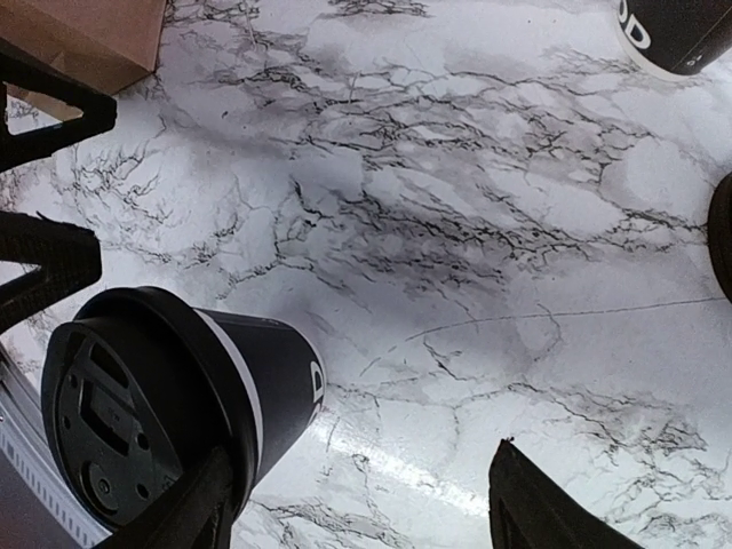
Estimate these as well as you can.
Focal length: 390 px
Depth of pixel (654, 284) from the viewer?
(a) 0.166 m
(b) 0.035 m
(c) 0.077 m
(a)

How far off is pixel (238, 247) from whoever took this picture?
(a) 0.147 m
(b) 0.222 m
(b)

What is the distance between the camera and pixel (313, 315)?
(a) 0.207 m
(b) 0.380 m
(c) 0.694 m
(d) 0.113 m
(a)

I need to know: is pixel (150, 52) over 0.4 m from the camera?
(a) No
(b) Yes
(a)

